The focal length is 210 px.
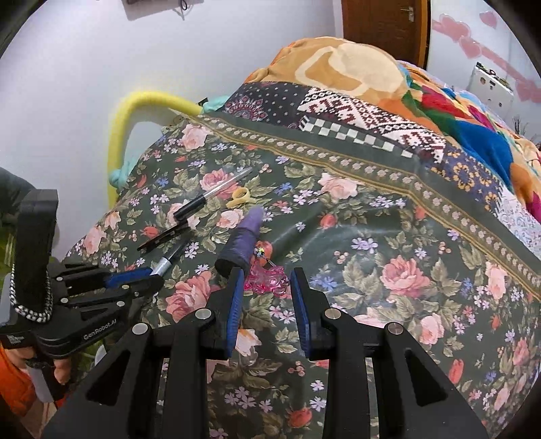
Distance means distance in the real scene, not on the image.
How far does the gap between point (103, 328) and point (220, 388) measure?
123 mm

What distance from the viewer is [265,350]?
16.8 centimetres

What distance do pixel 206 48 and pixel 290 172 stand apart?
3.332 feet

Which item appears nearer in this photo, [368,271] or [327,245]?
[368,271]

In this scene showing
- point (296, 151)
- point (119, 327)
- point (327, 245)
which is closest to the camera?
point (119, 327)

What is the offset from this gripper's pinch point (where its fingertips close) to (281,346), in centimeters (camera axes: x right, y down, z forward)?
(1.6, 7.7, 3.8)

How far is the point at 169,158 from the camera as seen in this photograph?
1.070 ft

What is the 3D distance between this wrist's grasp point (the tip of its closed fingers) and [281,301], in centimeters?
7.7

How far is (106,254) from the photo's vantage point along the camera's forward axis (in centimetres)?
23.8

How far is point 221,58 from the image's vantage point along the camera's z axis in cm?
87.3

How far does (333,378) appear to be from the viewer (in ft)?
0.150

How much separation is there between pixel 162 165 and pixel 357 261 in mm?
322

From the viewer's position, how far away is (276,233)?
0.210 metres

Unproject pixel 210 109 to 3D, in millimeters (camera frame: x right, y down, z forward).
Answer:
(-168, -358, 573)

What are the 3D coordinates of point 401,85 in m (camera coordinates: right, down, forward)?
(0.287, -0.286, 0.291)

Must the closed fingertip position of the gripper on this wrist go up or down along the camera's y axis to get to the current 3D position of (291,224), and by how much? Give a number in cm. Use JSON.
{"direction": "up", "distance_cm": 3.5}

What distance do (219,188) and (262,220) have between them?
0.091 m

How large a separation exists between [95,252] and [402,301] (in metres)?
0.410

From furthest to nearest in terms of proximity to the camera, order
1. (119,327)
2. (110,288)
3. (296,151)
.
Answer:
(296,151), (110,288), (119,327)

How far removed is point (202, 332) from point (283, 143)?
309 mm

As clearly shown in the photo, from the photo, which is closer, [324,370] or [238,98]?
[324,370]

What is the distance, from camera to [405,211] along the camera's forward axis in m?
0.205

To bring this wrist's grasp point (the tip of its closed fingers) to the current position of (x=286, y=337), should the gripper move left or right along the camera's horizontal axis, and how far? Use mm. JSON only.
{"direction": "right", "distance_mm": 20}

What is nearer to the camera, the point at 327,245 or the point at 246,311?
the point at 246,311

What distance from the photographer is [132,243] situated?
23.9 centimetres

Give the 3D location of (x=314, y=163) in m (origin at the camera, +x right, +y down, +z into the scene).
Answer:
(0.073, -0.084, 0.282)

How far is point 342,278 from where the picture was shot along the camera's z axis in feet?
0.638
